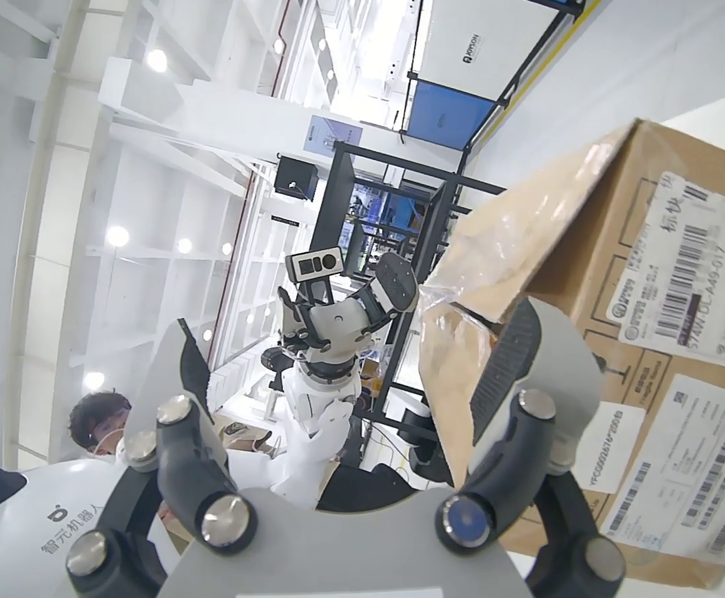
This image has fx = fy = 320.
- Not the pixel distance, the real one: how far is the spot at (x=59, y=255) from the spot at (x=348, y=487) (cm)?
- 383.2 centimeters.
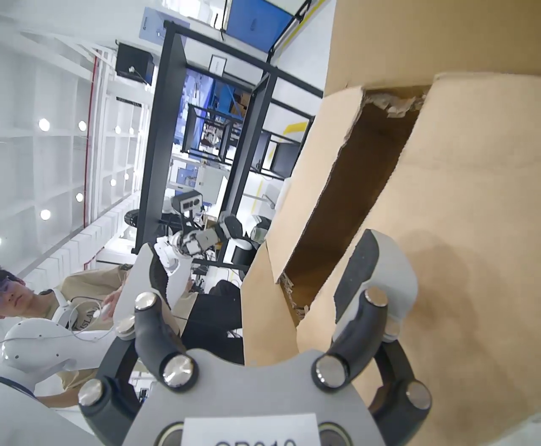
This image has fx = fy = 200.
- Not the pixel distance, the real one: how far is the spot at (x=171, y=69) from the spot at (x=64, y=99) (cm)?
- 443.4 centimeters.
